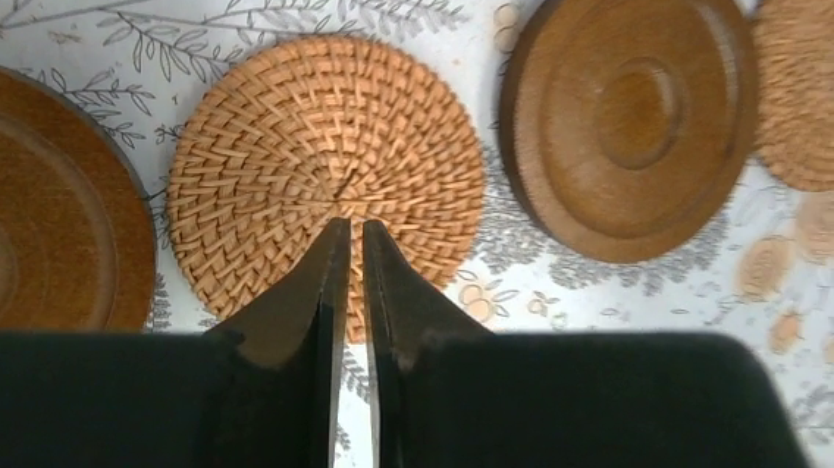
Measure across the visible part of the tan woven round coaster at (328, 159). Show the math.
True size ~ 9.6 cm
Opposite edges: (168, 190), (479, 148)
Apparent size = sqrt((479 - 168)**2 + (190 - 148)**2) = 314 px
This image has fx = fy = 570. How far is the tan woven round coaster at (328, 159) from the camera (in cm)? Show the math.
Depth = focal length * true size / apparent size = 570 * 9.6 / 314 = 17.4 cm
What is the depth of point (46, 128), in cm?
14.1
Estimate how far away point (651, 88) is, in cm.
20.7
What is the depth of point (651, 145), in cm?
20.9
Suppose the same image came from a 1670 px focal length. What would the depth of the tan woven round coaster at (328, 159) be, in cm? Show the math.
Depth = focal length * true size / apparent size = 1670 * 9.6 / 314 = 51.1 cm
